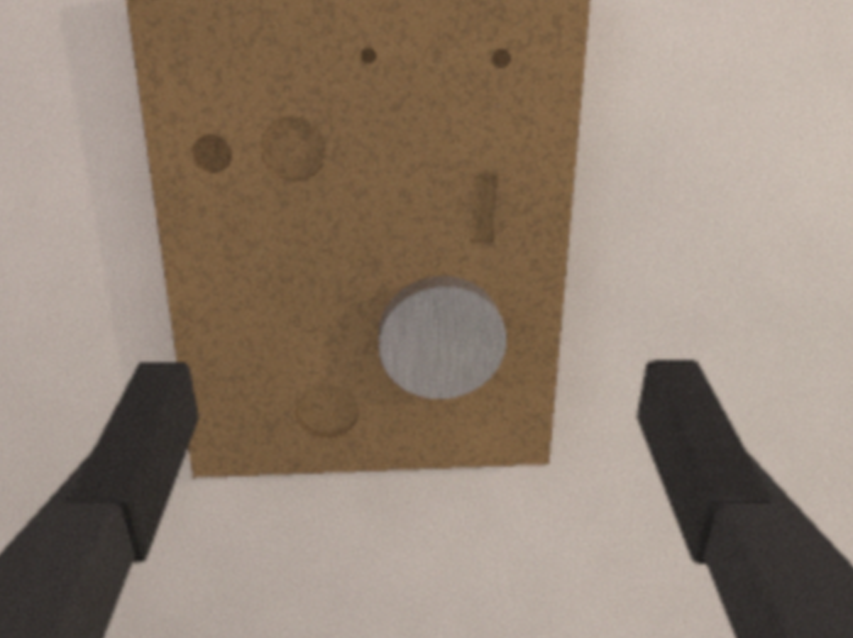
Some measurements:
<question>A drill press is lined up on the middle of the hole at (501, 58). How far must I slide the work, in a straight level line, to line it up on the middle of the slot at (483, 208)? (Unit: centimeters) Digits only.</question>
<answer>4.9</answer>
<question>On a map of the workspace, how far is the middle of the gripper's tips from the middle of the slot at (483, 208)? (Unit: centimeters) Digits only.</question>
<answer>3.2</answer>
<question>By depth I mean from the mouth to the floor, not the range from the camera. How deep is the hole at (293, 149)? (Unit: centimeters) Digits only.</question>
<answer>0.3</answer>
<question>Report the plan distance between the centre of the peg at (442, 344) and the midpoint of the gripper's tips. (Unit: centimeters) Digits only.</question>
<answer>5.5</answer>
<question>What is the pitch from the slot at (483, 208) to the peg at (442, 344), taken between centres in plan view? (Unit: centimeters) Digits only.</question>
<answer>4.9</answer>
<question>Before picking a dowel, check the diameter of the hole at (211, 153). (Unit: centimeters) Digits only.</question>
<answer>1.3</answer>
